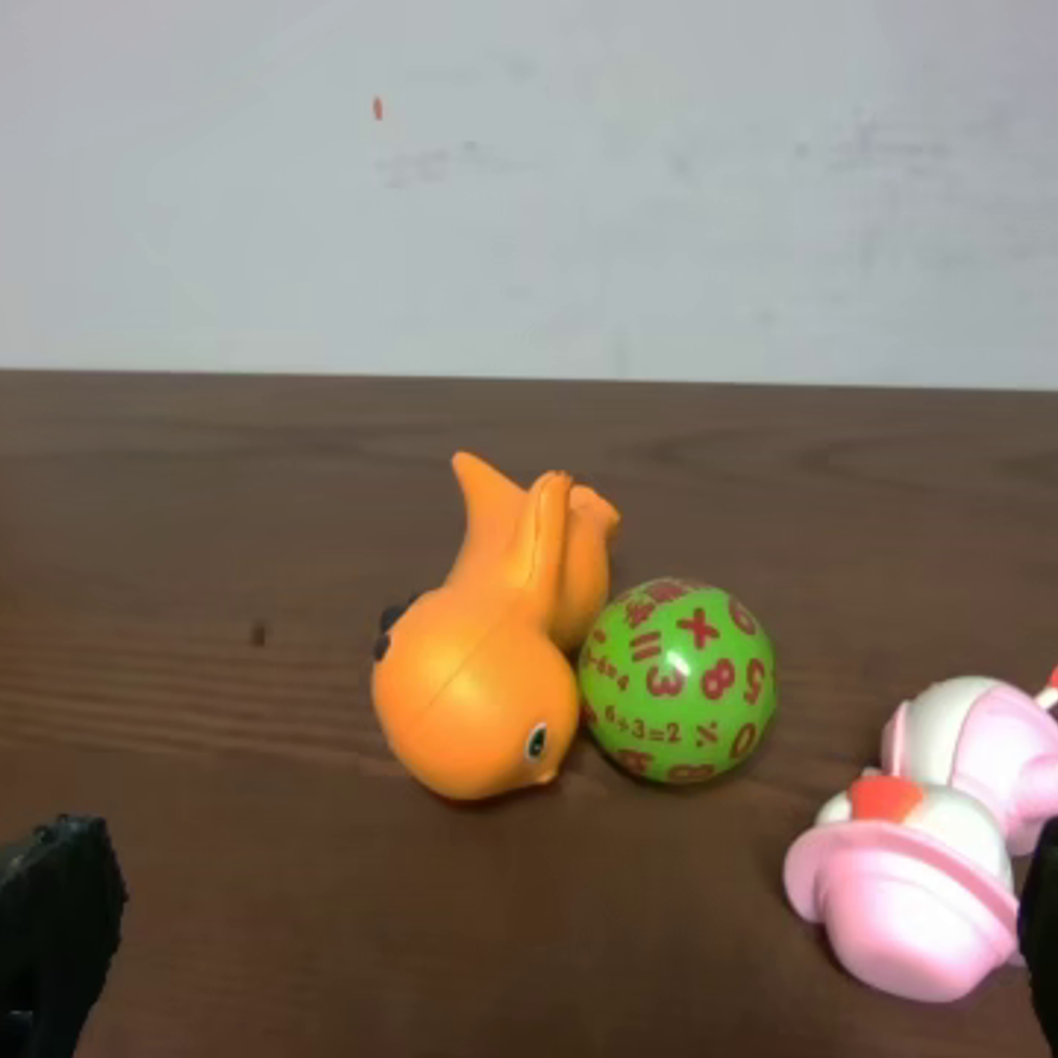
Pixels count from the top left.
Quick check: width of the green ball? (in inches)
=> 2.4 inches.
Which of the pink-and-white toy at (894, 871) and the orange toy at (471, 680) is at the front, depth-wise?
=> The pink-and-white toy.
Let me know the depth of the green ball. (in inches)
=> 11.6 inches.
